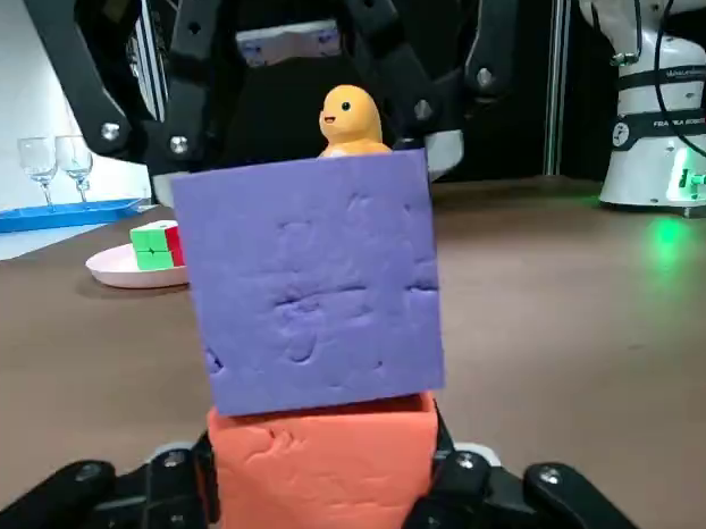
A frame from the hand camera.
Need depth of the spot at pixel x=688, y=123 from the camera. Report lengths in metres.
~0.646m
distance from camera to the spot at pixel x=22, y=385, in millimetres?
~264mm
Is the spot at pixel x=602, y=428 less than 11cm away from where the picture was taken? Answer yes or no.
No
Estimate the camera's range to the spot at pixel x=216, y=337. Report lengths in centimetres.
~10.0cm
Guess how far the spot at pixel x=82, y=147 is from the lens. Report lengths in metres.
~1.113m
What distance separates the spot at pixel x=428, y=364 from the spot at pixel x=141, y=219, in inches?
~38.3in
